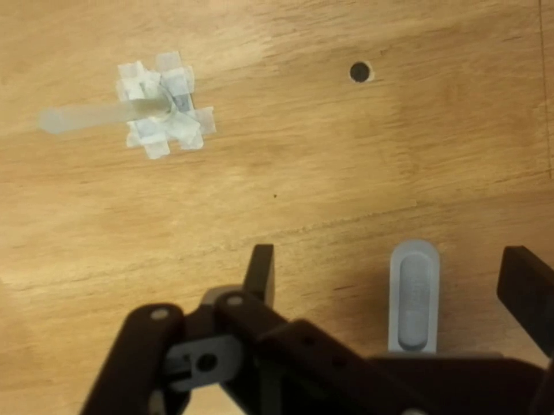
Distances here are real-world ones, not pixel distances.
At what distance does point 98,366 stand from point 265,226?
146mm

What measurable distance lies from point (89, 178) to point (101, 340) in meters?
0.103

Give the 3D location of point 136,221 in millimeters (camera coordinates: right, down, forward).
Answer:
(-77, 8, 241)

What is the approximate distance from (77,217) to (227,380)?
167 mm

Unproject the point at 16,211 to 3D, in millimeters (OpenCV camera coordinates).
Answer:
(-148, 2, 252)

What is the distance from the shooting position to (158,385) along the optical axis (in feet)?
0.288

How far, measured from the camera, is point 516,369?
0.089m

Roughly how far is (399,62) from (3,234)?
0.786 feet

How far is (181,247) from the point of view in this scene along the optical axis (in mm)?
240

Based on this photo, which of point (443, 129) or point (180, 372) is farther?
point (443, 129)

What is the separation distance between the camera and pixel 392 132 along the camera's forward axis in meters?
0.203

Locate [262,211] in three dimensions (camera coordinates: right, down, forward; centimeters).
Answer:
(-0.7, 0.2, 22.6)

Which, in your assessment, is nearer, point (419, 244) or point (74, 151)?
point (419, 244)

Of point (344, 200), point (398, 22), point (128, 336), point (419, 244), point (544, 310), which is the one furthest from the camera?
point (344, 200)

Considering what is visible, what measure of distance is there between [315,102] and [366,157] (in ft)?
0.122

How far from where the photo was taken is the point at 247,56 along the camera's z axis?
0.206m

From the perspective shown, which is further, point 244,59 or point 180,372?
point 244,59

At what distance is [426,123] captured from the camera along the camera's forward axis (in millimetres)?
199

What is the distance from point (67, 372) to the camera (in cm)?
27.9

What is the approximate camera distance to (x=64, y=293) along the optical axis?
262 millimetres

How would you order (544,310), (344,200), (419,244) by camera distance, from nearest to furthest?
1. (544,310)
2. (419,244)
3. (344,200)

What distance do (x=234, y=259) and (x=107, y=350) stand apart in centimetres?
10.5

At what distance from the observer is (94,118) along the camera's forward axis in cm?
14.6
